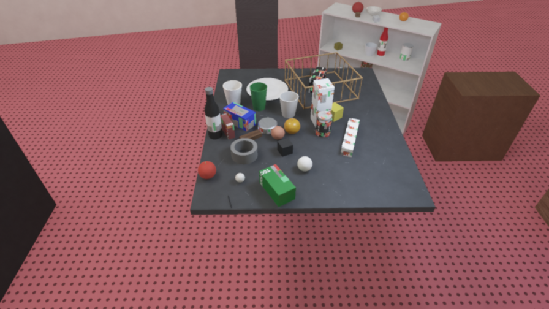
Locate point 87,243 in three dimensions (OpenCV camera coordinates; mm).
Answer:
(-1121, 532, 2116)

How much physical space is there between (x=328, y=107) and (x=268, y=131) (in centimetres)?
27.7

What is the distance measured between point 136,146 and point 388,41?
2118mm

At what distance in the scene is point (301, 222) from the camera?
2.229 meters

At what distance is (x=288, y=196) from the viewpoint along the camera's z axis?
1.224 m

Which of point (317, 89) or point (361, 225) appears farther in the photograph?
point (361, 225)

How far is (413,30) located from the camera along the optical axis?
2.333 m

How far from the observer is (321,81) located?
4.869 feet

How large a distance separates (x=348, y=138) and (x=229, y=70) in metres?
0.856

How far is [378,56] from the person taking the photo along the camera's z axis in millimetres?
2671

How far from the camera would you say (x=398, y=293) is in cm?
187.8

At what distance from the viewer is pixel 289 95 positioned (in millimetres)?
1618

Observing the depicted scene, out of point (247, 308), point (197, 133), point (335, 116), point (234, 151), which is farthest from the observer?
point (197, 133)

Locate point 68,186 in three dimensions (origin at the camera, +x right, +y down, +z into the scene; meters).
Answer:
(-1.440, 0.225, 2.459)

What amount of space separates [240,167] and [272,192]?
0.686ft

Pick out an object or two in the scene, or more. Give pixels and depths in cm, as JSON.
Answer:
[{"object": "box", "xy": [240, 116], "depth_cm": 151.7}, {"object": "ball", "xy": [304, 164], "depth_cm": 132.5}]

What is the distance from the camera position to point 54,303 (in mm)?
1843

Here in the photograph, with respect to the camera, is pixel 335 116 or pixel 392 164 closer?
pixel 392 164
